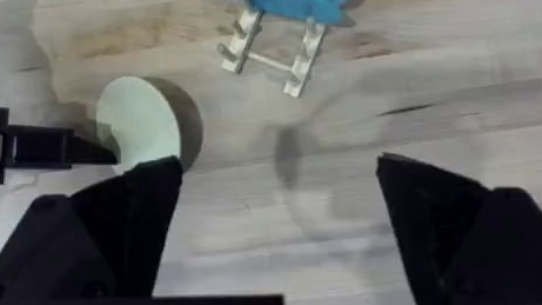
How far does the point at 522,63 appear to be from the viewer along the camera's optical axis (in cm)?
41.3

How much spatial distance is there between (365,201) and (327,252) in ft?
0.213

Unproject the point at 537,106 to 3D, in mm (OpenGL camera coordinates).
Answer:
(259, 45, -413)

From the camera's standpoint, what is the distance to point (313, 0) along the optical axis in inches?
13.20

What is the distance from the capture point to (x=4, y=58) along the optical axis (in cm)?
47.7

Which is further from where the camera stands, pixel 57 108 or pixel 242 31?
pixel 57 108

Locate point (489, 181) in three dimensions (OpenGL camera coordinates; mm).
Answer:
(215, -29, -421)

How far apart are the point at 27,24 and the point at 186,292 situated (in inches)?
13.43

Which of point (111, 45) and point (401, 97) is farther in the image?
point (111, 45)

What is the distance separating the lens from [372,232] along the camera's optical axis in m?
0.438

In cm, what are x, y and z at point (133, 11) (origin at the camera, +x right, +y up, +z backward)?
(-14.7, 15.1, -45.7)

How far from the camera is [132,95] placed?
44.9cm

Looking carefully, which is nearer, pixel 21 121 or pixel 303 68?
pixel 303 68

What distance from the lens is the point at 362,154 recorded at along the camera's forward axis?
1.428 feet

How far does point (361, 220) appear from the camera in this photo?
17.28 inches

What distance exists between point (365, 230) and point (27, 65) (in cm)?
40.5

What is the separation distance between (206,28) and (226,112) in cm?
9.0

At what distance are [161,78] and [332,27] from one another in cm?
18.6

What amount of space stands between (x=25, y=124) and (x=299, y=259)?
33.3cm

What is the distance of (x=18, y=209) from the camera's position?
48.4 centimetres

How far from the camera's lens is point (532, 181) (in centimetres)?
41.7
